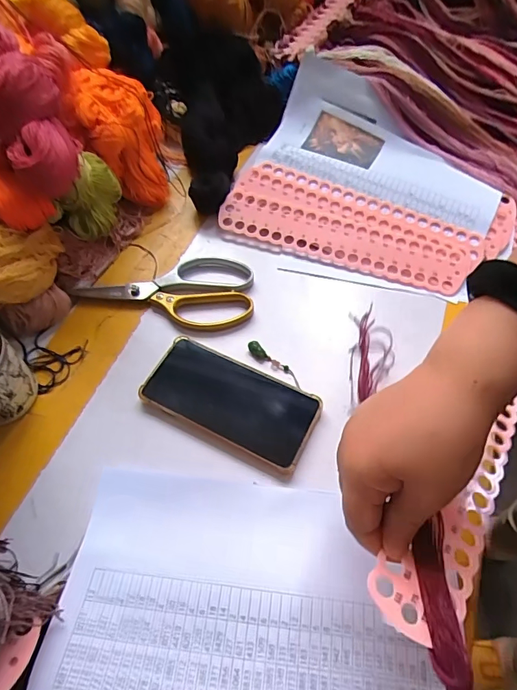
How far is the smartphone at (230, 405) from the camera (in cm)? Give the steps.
Opposite edges: (158, 364), (309, 439)
Actual size across the view ≈ 16.1 cm
Size in pixels = √((309 − 158)² + (439 − 364)²) = 169 px
Focal length ≈ 430 px
Depth = focal length × actual size / size in pixels = 430 × 16.1 / 169 = 41.0 cm
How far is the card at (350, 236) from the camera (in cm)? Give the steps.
Opposite edges: (232, 189), (469, 272)
Actual size across the view ≈ 30.2 cm
Size in pixels = √((469 − 232)² + (272 − 189)²) = 251 px
Depth = focal length × actual size / size in pixels = 430 × 30.2 / 251 = 51.7 cm
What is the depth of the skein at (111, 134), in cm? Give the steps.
Opposite edges: (71, 69), (169, 197)
Actual size across the view ≈ 20.0 cm
Size in pixels = √((169 − 71)² + (197 − 69)²) = 161 px
Depth = focal length × actual size / size in pixels = 430 × 20.0 / 161 = 53.4 cm
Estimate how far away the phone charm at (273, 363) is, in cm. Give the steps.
Opposite edges: (247, 344), (300, 386)
Actual size across the view ≈ 6.7 cm
Size in pixels = √((300 − 247)² + (386 − 344)²) = 68 px
Depth = focal length × actual size / size in pixels = 430 × 6.7 / 68 = 42.4 cm
